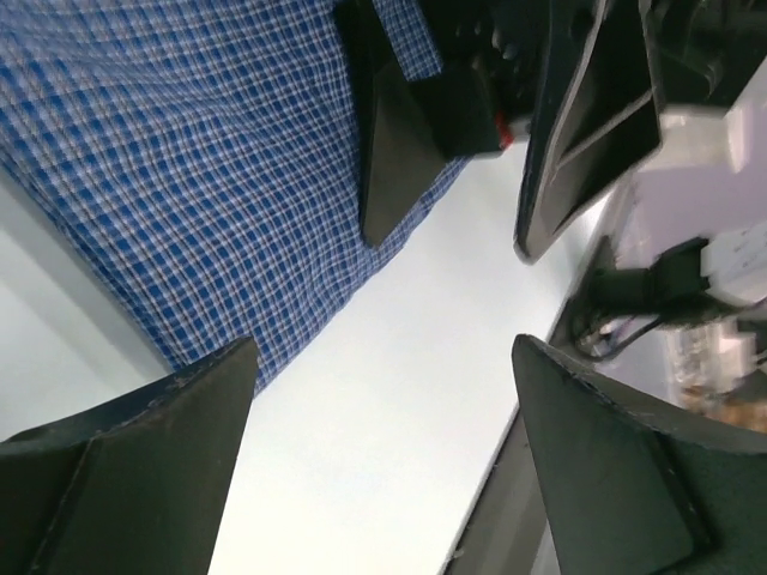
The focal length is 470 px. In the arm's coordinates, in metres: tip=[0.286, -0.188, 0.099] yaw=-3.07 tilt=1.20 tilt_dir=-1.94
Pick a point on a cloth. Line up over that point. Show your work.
Cloth: at (180, 132)
Spot straight below the gripper: (230, 340)
Gap right in the picture: about -0.035 m
Gap up in the picture: about 0.080 m
Picture right, in the arm's axes = (cos(yaw), sin(yaw)) = (cos(-3.07), sin(-3.07)) = (-0.997, -0.072)
Picture up, in the arm's axes = (-sin(yaw), cos(yaw)) = (0.072, -0.997)
Move = gap right * picture right + gap up * picture up = -0.035 * (-0.997, -0.072) + 0.080 * (0.072, -0.997) = (0.041, -0.077) m
Target = tip + move = (0.286, -0.188) + (0.041, -0.077) = (0.327, -0.265) m
Distance to move = sqrt(0.041^2 + (-0.077)^2) = 0.087 m
Already lined up (within 0.02 m)? 0.087 >= 0.02, so no
